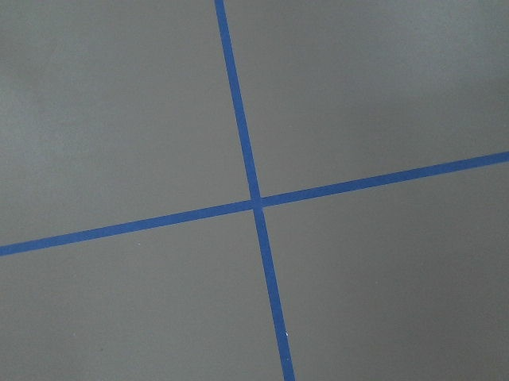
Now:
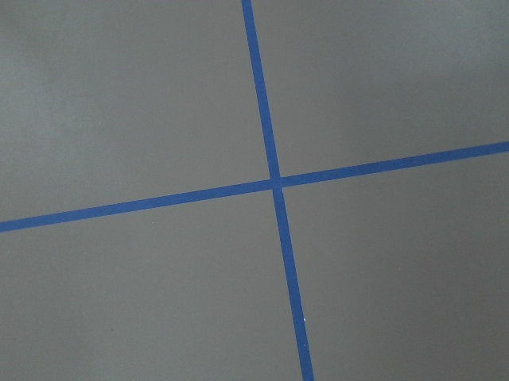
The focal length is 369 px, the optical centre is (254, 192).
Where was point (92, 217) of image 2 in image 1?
[81, 240]
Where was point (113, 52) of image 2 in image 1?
[99, 83]
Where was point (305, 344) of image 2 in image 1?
[287, 358]
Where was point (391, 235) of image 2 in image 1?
[367, 250]
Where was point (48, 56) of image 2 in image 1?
[37, 88]
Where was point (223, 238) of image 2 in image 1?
[207, 257]
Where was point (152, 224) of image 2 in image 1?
[139, 246]
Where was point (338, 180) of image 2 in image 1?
[315, 199]
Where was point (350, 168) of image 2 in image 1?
[326, 187]
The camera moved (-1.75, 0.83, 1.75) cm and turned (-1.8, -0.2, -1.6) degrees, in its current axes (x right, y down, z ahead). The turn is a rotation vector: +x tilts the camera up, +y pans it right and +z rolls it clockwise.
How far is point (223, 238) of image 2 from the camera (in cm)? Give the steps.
Match in image 1: (207, 257)
Lens distortion: small
With the camera's turn undone = (207, 257) rotated by (1.8, 0.2, 1.6) degrees = (207, 244)
Disparity in x = 207 - 223 = -16 px
Pixels from centre = 207 - 254 = -47 px
Depth = (focal length * move right - pixels from centre * move ahead) / disparity = (369 * (-1.75) - (-47) * 1.75) / (-16) = (-645.75 - (-82.25)) / (-16) = -563.5 / (-16) = 35.2 cm
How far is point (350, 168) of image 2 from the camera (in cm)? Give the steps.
Match in image 1: (326, 187)
Lens distortion: small
With the camera's turn undone = (326, 187) rotated by (1.8, 0.2, 1.6) degrees = (328, 177)
Disparity in x = 328 - 350 = -22 px
Pixels from centre = 328 - 254 = 74 px
Depth = (focal length * move right - pixels from centre * move ahead) / disparity = (369 * (-1.75) - 74 * 1.75) / (-22) = (-645.75 - 129.5) / (-22) = -775.25 / (-22) = 35.2 cm
